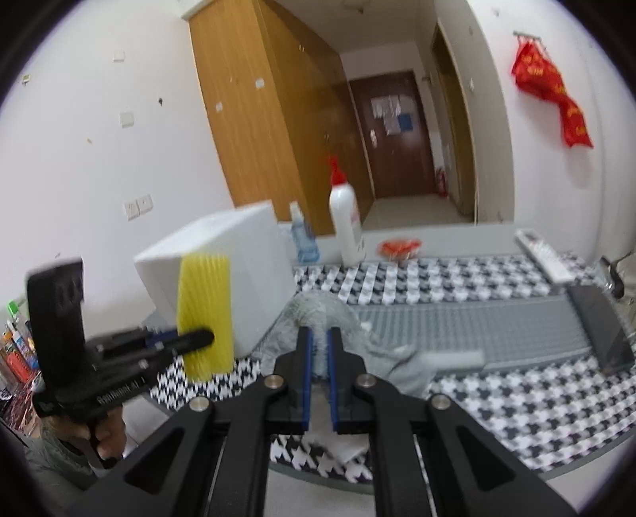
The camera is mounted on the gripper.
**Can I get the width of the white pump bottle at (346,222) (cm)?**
About 5.2 centimeters.

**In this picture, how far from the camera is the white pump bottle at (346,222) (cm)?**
About 41.4 centimeters.

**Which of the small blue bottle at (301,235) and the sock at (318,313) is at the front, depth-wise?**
The sock.

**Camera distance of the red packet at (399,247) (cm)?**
About 42.8 centimeters.

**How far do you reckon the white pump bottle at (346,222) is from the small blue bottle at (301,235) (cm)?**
About 11.4 centimeters.

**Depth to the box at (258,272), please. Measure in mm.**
About 327 millimeters.

